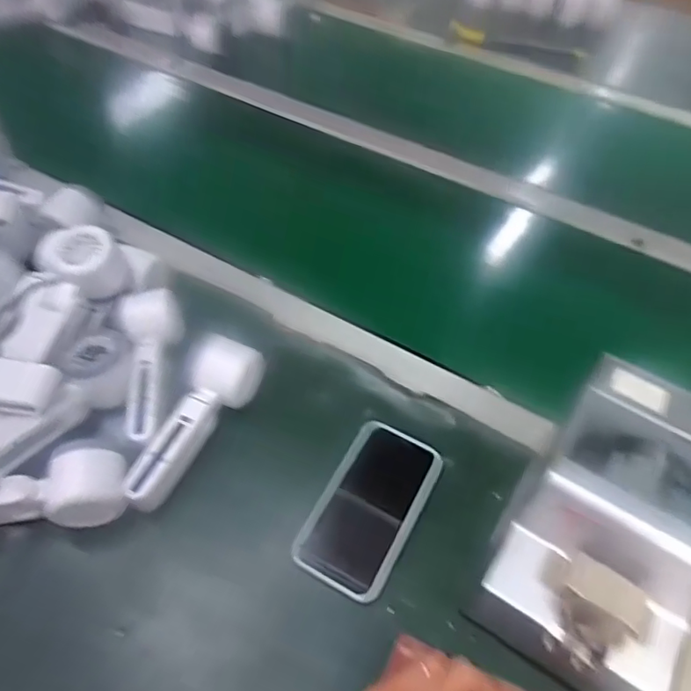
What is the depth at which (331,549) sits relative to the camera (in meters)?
0.45

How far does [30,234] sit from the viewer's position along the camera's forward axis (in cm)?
59.2

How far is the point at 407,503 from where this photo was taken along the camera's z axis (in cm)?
47.9

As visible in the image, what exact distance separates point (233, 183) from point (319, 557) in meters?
0.74

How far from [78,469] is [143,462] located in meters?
0.05

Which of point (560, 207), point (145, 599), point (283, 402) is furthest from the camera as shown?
point (560, 207)

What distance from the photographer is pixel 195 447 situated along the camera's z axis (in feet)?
1.59

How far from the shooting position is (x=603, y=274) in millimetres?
867

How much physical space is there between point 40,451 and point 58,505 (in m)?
0.05

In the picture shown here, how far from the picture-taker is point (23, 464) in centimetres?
44.2

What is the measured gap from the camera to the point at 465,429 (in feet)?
1.75

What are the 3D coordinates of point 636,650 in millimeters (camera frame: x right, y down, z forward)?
(180, 189, 353)

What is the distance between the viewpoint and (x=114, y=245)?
0.52 meters

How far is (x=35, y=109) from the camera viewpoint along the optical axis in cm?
79.2

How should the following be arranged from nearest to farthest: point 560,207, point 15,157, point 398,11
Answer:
point 15,157, point 560,207, point 398,11

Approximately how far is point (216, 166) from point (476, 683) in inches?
35.46

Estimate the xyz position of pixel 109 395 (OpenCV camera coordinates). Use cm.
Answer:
(-20.4, 4.3, 49.3)

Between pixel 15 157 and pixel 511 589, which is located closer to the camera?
pixel 511 589

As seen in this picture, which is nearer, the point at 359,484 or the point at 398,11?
the point at 359,484

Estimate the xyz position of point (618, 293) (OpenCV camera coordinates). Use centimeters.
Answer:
(40.4, -7.7, 84.4)

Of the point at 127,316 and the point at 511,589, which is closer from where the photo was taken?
the point at 511,589

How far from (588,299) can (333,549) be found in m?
0.63

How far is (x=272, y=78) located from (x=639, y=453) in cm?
89.5
